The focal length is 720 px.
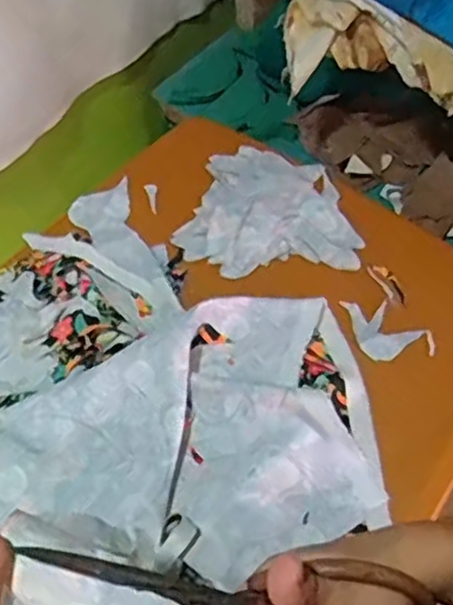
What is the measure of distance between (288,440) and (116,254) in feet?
0.894

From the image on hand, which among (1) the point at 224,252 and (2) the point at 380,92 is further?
(2) the point at 380,92

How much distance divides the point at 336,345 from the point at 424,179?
354mm

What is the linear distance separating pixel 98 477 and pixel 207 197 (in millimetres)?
326

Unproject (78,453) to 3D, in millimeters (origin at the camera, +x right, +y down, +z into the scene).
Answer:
(-124, 126, 632)

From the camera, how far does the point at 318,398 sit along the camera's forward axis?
24.36 inches

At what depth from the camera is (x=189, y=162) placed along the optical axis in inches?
33.12

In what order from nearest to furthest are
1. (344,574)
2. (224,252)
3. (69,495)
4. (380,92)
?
(344,574) → (69,495) → (224,252) → (380,92)

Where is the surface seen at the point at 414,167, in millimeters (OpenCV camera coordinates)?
(254, -182, 936)

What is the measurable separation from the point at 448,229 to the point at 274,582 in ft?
2.123

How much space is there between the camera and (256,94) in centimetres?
103.6

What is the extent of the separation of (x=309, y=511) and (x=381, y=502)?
0.202ft

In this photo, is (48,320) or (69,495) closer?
(69,495)

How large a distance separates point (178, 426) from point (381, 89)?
1.820ft

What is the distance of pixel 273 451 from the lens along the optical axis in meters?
0.621

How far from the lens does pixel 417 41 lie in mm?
676

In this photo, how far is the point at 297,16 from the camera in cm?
74.6

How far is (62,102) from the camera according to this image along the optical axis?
99.0 centimetres

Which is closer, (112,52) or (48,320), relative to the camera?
(48,320)

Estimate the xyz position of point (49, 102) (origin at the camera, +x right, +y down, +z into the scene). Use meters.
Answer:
(-0.234, -0.267, 0.961)

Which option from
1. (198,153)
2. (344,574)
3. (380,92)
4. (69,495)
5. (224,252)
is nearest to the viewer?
(344,574)

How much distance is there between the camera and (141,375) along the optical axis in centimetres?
65.5

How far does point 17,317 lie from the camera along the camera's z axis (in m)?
0.726
